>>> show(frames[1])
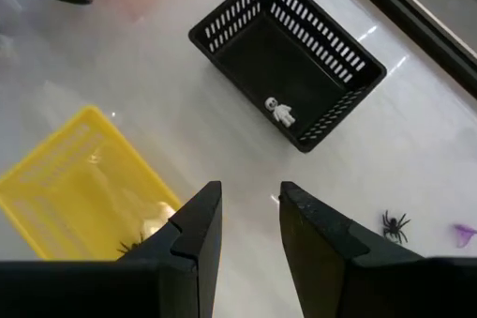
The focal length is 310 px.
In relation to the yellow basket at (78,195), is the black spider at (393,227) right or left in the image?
right
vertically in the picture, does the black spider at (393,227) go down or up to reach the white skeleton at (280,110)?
up
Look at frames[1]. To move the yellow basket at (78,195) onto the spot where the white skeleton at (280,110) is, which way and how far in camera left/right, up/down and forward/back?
right: 20.4 centimeters / up: 8.6 centimeters / forward: 0.6 centimeters
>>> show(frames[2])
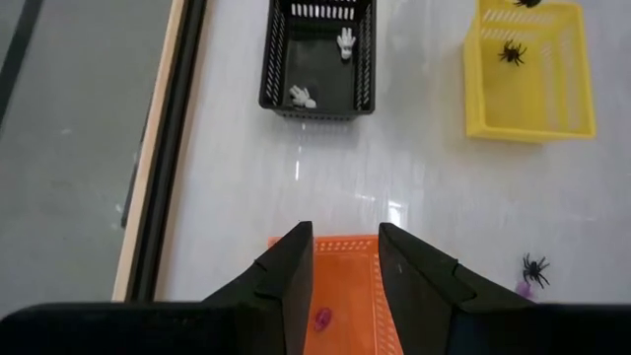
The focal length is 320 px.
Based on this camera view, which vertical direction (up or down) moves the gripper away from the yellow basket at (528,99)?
down
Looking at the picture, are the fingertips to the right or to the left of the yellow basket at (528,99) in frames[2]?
left
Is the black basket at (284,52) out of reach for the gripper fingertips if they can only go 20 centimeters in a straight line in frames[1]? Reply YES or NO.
YES
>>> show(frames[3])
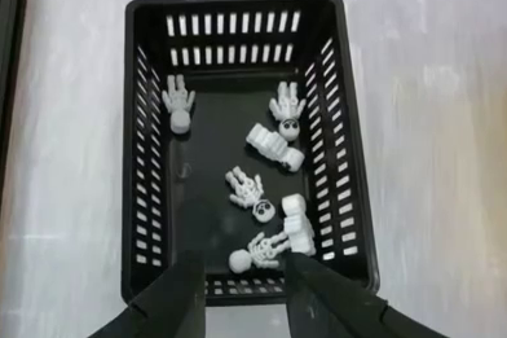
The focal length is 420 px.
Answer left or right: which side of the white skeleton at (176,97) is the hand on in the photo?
right
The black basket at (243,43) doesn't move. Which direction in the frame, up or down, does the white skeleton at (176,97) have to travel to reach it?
up
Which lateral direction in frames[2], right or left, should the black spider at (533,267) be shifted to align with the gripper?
left
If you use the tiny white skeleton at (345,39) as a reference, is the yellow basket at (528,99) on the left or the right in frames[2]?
right
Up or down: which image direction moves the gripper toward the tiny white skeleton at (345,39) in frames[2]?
up
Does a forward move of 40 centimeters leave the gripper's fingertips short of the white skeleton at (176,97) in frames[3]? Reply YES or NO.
NO
